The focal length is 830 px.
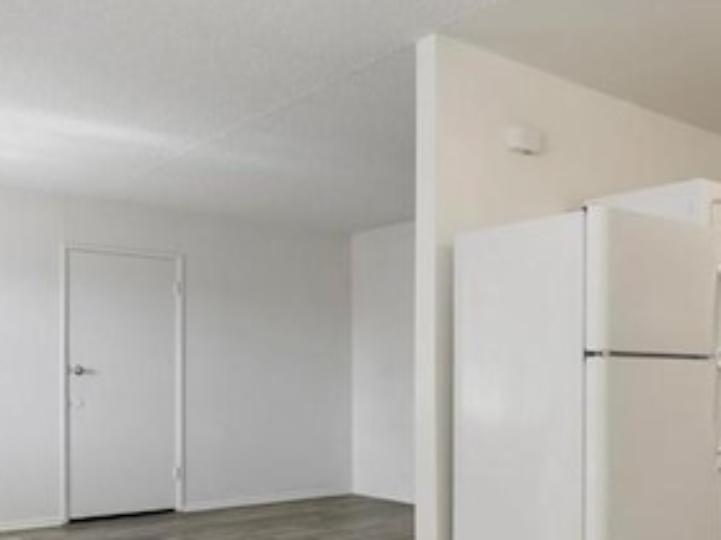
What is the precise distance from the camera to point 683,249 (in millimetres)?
2954

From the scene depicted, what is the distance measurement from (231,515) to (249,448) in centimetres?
75

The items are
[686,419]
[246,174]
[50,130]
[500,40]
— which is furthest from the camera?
[246,174]

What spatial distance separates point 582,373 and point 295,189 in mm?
3987

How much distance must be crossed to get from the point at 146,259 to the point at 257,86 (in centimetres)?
319

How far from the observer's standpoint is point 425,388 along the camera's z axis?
11.0ft

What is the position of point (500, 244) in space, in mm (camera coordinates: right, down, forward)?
(525, -93, 3083)

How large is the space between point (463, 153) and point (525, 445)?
1.25 meters

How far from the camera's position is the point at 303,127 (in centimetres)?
486

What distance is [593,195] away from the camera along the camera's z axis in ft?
12.8

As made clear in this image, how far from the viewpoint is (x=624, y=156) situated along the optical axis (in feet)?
13.4

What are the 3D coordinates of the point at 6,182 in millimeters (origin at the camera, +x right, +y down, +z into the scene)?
(-2429, -578, 6354)

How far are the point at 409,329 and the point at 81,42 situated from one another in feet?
13.6

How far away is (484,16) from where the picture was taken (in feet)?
10.8

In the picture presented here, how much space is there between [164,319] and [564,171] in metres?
4.21

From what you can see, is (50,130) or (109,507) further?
(109,507)

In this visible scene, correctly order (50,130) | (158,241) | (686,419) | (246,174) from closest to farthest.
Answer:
(686,419) < (50,130) < (246,174) < (158,241)

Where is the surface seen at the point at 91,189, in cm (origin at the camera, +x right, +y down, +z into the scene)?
(-193, -55, 657)

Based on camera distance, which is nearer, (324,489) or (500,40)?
(500,40)

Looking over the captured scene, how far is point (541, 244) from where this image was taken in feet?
9.55

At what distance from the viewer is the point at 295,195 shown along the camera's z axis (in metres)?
6.56

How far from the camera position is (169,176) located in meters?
6.13

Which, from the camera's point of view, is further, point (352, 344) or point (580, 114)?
point (352, 344)
